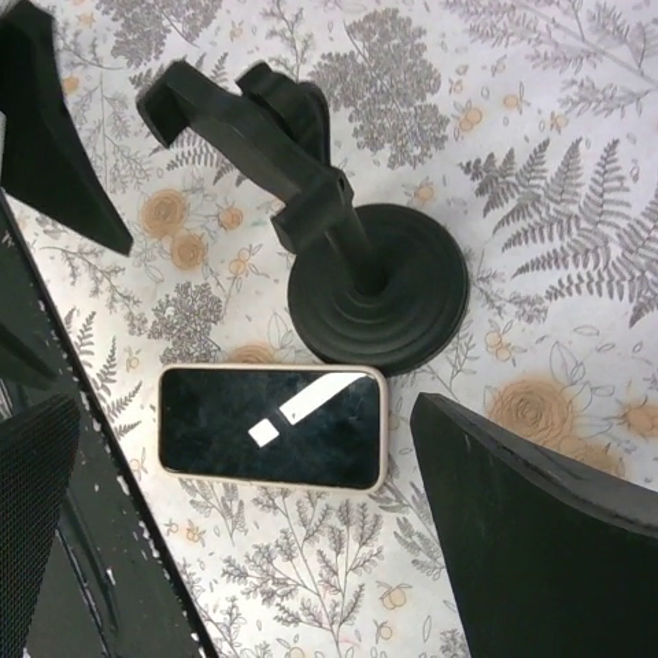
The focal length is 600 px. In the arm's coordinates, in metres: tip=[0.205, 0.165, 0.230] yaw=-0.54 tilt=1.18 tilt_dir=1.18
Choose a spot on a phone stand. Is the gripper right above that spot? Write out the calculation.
Phone stand: pixel (379, 280)
Going straight down, the gripper lands at: (382, 461)
Offset right in the picture ~ 0.007 m
Offset up in the picture ~ 0.105 m
Picture right, in the arm's axes = (cos(yaw), sin(yaw)) = (cos(-0.54), sin(-0.54)) = (0.858, -0.514)
Picture up, in the arm's axes = (-sin(yaw), cos(yaw)) = (0.514, 0.858)
Move = offset right * picture right + offset up * picture up = 0.007 * (0.858, -0.514) + 0.105 * (0.514, 0.858) = (0.060, 0.086) m
New position = tip + move = (0.205, 0.165) + (0.060, 0.086) = (0.265, 0.251) m
Length of the move = sqrt(0.060**2 + 0.086**2) = 0.105 m
Lined up (within 0.02 m)? 0.105 >= 0.02, so no
